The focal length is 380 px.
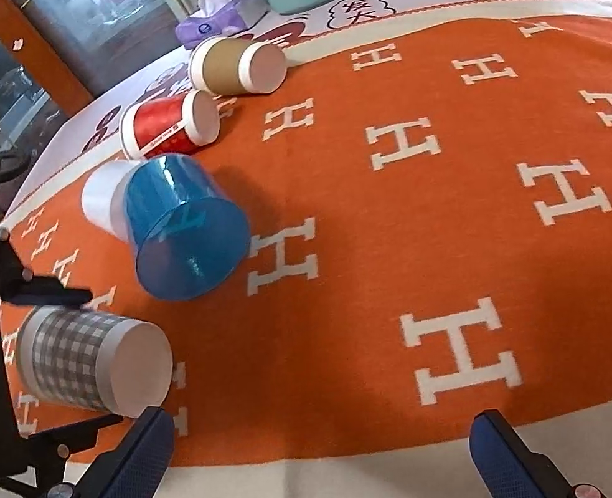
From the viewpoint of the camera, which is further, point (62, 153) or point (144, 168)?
point (62, 153)

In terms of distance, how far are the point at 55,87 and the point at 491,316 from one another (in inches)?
39.60

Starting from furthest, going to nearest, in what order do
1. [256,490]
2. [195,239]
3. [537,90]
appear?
1. [537,90]
2. [195,239]
3. [256,490]

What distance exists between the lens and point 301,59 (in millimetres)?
400

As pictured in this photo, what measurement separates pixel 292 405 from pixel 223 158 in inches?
9.01

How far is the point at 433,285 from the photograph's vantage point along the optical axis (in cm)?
18.4

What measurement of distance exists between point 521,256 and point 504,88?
6.37 inches

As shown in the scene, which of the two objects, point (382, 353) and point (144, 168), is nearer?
point (382, 353)

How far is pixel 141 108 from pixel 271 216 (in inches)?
7.54

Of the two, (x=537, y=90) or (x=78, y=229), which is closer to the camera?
(x=537, y=90)

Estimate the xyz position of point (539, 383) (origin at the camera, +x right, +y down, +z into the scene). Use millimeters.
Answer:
(102, 55, 137)

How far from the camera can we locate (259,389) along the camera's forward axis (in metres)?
0.187

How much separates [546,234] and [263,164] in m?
0.211

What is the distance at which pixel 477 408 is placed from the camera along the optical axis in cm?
14.2

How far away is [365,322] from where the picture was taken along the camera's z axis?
0.614 feet

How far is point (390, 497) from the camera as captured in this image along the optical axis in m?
0.133

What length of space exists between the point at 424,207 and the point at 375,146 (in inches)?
2.71

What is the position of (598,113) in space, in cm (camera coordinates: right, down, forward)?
(21.0, -11.1, 20.8)

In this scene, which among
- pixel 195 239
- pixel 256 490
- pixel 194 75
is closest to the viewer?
pixel 256 490

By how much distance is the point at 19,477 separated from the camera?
116 millimetres

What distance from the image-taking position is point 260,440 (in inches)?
6.71

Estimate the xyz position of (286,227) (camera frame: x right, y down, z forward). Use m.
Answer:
(-0.013, -0.014, 0.247)

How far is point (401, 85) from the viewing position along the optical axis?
0.979 feet
